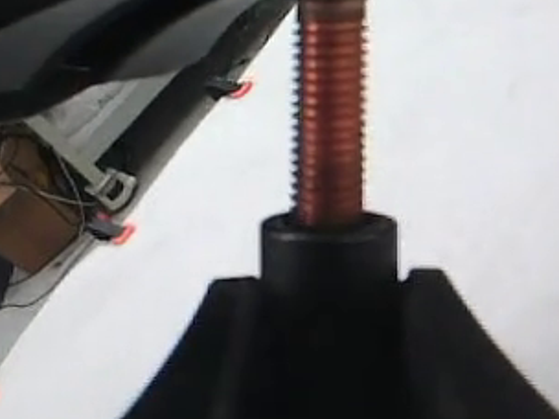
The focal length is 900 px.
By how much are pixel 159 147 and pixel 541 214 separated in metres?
1.822

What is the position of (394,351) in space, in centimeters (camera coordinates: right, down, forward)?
(1.4, 1.7, 11.2)

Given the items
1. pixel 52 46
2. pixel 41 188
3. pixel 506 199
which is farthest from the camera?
pixel 41 188

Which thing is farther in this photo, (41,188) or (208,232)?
(41,188)

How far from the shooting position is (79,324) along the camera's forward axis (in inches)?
25.82

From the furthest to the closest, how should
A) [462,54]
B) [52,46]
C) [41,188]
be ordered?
[41,188] > [462,54] > [52,46]

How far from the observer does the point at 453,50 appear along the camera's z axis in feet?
1.957

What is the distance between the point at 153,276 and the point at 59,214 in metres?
1.537

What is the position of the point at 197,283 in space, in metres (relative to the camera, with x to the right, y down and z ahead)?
(-0.053, 0.047, 0.603)

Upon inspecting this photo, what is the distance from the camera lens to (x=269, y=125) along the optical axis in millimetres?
677

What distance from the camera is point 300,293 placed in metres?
0.109

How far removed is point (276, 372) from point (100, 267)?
59.2cm

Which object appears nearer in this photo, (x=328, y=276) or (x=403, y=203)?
(x=328, y=276)

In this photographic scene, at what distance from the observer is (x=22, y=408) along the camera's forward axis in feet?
2.070

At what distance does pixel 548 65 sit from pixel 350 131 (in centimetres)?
45.5

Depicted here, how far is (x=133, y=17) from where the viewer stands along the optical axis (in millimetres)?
132

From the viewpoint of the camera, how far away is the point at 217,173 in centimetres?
67.9

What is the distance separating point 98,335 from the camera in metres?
0.634

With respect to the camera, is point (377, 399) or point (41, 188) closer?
point (377, 399)

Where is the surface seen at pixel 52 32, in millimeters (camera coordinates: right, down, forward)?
(-32, -25, 128)

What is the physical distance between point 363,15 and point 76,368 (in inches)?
21.75

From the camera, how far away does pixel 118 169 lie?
2.282 meters

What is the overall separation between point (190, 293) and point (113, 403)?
80 millimetres
